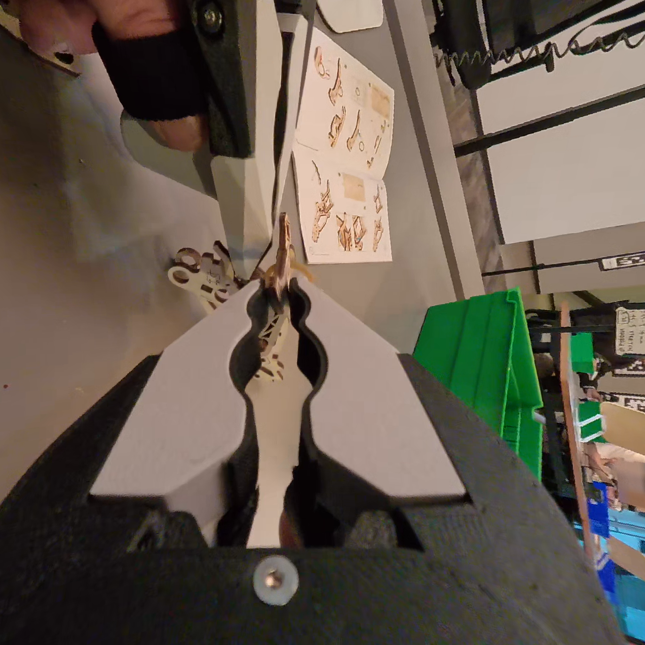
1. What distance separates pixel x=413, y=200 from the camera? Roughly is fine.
50 cm
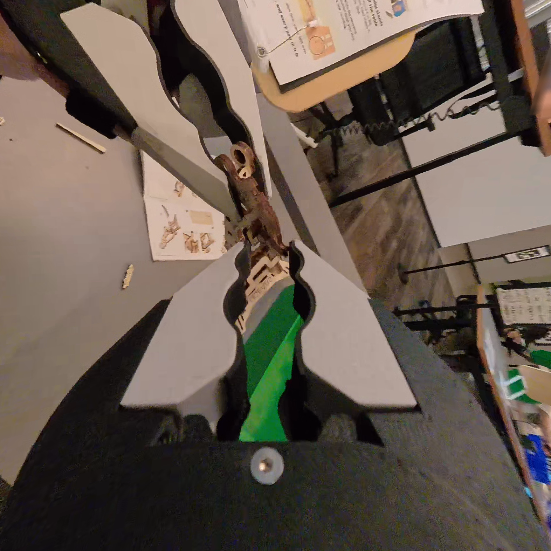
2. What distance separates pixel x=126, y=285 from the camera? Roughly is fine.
35 cm
